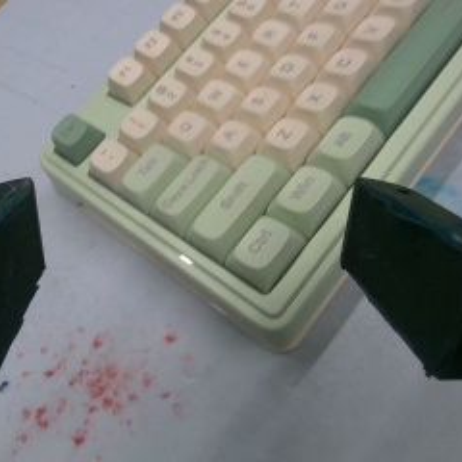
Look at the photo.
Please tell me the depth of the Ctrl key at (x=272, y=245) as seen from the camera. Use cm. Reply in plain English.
From the lens, the Ctrl key at (x=272, y=245) is about 13.3 cm away.
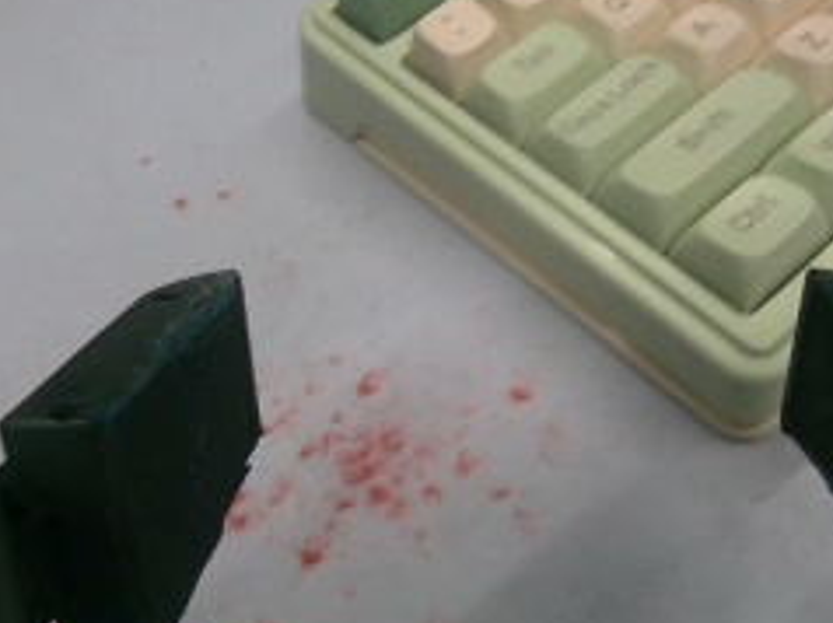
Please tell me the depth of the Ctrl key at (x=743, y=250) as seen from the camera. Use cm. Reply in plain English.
From the lens, the Ctrl key at (x=743, y=250) is about 12.3 cm away.
